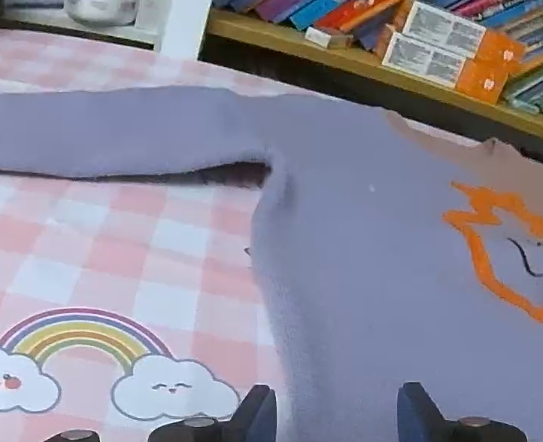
(1) Tell me how far into the scene the spot at pixel (195, 169) sits, measured from the camera. Answer in a sentence.
Solution: The spot at pixel (195, 169) has a depth from the camera of 324 mm.
(2) depth of the spot at pixel (398, 336)
Tell me briefly.
Solution: The spot at pixel (398, 336) sits 237 mm from the camera.
(3) From the camera's point of view, which is nearer: the spot at pixel (71, 23) or the spot at pixel (234, 178)? Answer in a sentence.
Solution: Out of the spot at pixel (71, 23) and the spot at pixel (234, 178), closest to the camera is the spot at pixel (234, 178).
(4) i need the depth for the spot at pixel (479, 31)
Answer in a sentence.
Solution: Seen from the camera, the spot at pixel (479, 31) lies at a depth of 563 mm.
(5) Is the spot at pixel (461, 252) farther from the camera than the spot at pixel (338, 167), or is it the other way around? Answer in a sentence.
Solution: Ranking the spot at pixel (461, 252) and the spot at pixel (338, 167) by depth, the farther comes out as the spot at pixel (338, 167).
(6) The spot at pixel (195, 169) to the spot at pixel (71, 23), how far? Answer in a sentence.
Solution: The straight-line distance between the spot at pixel (195, 169) and the spot at pixel (71, 23) is 373 mm.
